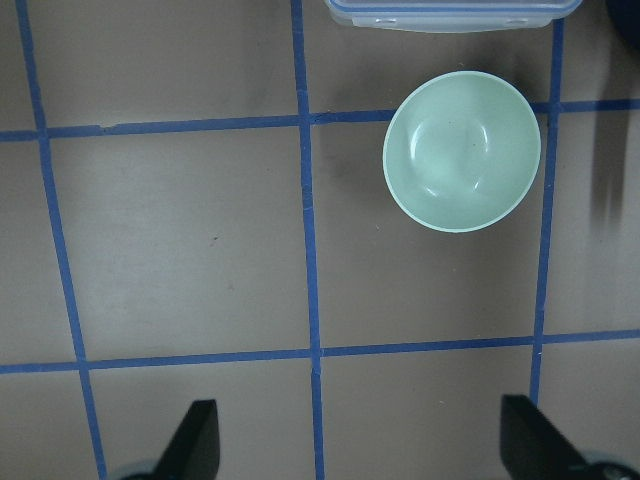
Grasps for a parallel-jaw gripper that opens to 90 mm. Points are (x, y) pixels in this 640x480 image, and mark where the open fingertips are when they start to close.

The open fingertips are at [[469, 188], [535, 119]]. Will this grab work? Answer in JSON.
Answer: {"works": false, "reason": "slips"}

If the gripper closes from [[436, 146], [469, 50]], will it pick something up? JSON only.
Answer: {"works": true}

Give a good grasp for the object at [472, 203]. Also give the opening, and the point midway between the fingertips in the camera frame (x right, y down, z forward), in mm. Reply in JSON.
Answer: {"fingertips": [[434, 236], [448, 168]], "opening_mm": 64, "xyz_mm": [111, -35, 434]}

